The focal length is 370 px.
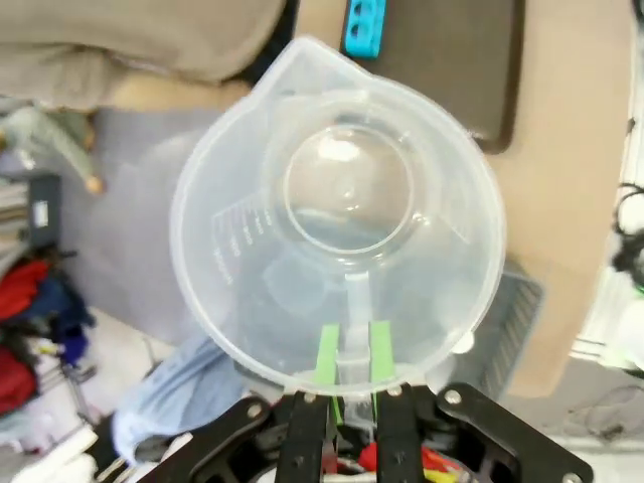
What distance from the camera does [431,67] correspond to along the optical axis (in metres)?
0.51

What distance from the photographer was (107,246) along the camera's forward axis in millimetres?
2080

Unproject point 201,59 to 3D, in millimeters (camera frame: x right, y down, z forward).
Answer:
(-215, -328, 558)

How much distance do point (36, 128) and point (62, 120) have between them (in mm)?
224

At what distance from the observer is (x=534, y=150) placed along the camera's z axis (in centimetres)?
49.8

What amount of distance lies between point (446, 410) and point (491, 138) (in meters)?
0.53

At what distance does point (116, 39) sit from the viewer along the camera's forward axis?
0.40m

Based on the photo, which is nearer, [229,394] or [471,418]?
[471,418]

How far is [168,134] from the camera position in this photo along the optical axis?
1.72 m

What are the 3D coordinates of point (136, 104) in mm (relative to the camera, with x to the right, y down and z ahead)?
(-323, -245, 537)

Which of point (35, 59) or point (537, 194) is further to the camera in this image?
point (537, 194)

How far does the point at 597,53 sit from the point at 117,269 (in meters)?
2.50

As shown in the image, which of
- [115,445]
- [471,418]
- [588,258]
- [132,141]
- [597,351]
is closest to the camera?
[471,418]

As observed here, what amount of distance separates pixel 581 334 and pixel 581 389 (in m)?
1.08

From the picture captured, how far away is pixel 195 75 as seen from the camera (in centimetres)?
60.4

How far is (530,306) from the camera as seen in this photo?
0.46 m

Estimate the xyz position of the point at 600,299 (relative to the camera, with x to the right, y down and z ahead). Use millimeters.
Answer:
(592, 112, 623)

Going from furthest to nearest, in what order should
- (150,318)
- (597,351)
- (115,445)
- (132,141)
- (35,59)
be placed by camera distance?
(150,318) → (132,141) → (115,445) → (597,351) → (35,59)

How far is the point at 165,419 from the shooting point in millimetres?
1244

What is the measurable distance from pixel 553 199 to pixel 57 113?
2360 millimetres

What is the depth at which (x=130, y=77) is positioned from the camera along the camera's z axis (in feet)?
1.60

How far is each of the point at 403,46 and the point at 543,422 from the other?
180.4 cm

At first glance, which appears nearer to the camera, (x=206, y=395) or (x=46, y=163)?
(x=206, y=395)
